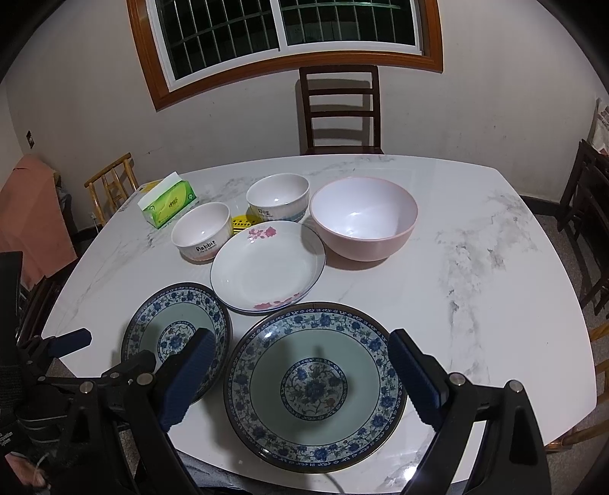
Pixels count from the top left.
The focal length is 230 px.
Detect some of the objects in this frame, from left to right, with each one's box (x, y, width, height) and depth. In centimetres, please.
- light wooden chair: [84, 153, 55, 74]; 118.3 cm
- blue floral plate: [121, 283, 111, 118]; 30.8 cm
- green tissue pack: [138, 172, 58, 56]; 48.1 cm
- small white bowl: [171, 202, 62, 59]; 41.8 cm
- white plate: [210, 221, 115, 92]; 36.4 cm
- blue floral plate: [224, 302, 183, 171]; 23.0 cm
- small white bowl: [246, 173, 63, 49]; 44.8 cm
- pink bowl: [310, 177, 108, 85]; 38.0 cm

